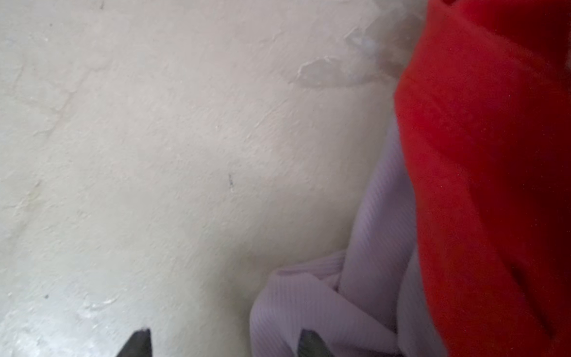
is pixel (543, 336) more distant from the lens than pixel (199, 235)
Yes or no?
no

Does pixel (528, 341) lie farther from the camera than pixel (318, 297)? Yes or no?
no

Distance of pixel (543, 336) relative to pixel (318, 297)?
Just about 6.2cm.

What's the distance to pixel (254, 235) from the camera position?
It's roughly 14.0cm from the lens.

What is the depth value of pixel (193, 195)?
About 13.8cm.

